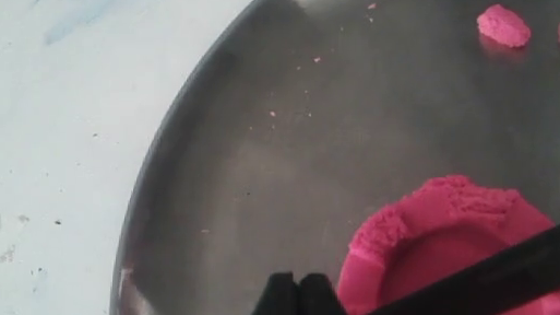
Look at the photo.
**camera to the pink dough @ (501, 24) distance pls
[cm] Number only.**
17.2

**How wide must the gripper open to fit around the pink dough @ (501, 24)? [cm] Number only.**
1.1

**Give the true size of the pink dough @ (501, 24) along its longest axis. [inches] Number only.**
0.7

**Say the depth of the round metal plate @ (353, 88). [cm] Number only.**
18.8

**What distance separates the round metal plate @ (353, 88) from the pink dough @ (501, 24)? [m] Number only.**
0.051

